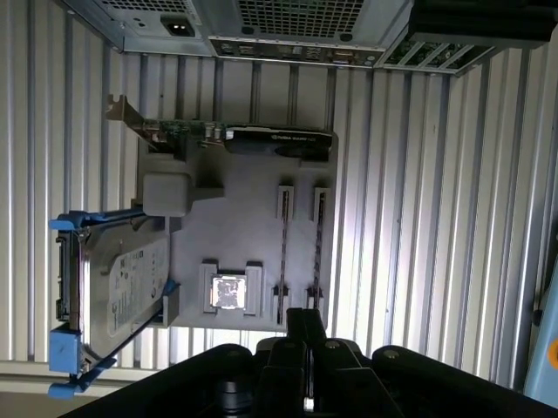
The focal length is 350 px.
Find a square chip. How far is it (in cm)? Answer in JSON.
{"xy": [230, 291], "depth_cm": 35.5}
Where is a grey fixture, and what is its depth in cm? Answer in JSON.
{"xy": [243, 218], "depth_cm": 35.8}
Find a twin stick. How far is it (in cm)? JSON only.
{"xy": [317, 247], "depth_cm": 36.1}
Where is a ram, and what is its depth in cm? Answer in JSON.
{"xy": [283, 247], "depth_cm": 35.8}
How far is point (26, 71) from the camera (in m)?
0.36
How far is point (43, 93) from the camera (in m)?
0.36
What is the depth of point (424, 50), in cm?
29.5
